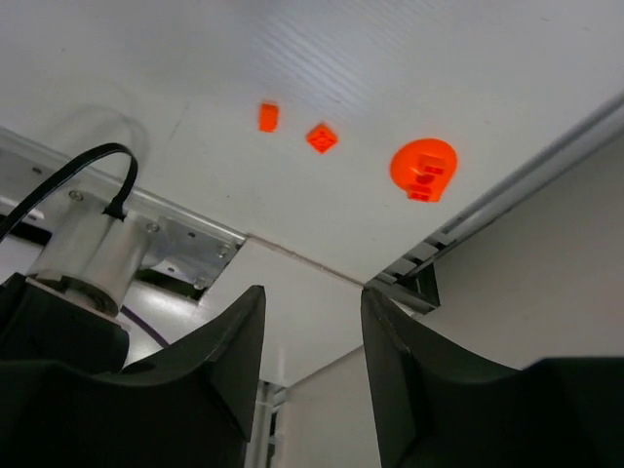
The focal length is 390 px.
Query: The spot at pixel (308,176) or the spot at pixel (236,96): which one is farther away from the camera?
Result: the spot at pixel (308,176)
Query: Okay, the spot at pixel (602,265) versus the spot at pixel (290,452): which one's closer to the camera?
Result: the spot at pixel (602,265)
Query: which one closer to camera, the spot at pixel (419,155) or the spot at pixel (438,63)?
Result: the spot at pixel (438,63)
